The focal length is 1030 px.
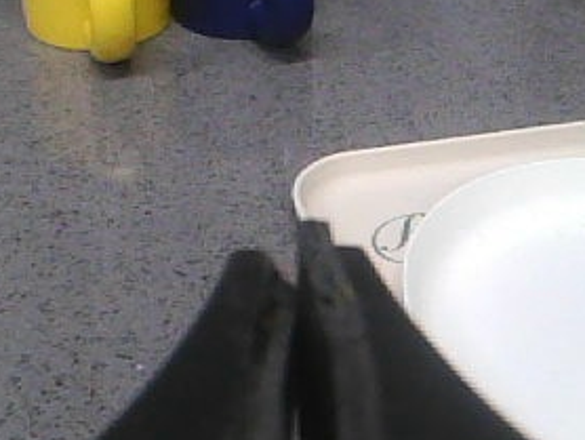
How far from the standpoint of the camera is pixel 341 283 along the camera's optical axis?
10.6 cm

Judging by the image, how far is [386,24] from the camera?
2.022 ft

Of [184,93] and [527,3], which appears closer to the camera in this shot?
[184,93]

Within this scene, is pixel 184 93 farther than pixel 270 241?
Yes

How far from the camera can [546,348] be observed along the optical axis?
1.253 ft

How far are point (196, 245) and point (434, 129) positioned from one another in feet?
0.477

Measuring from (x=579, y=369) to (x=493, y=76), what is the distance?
0.224 m

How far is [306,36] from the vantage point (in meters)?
0.601

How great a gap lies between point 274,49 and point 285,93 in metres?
0.054

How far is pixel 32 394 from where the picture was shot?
0.366m

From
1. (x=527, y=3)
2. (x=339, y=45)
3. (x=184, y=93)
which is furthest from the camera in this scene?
(x=527, y=3)

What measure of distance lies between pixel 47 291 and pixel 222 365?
33.3 centimetres

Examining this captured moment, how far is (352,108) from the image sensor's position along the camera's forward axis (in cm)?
53.0

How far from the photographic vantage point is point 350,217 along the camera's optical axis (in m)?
0.449

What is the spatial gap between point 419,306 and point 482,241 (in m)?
0.054

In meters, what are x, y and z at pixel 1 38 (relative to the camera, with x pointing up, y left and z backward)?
(0.106, 0.171, -0.597)

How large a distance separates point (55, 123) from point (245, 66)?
112 millimetres

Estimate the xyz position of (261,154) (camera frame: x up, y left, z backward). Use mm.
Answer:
(31, 15, -494)

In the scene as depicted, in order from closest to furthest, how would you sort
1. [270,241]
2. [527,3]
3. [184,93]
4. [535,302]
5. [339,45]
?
1. [535,302]
2. [270,241]
3. [184,93]
4. [339,45]
5. [527,3]

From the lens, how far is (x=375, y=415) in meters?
0.080

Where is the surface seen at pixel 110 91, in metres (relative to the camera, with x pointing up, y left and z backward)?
(0.068, 0.097, -0.544)

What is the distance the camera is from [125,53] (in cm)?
55.5

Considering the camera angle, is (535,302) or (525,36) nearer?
(535,302)
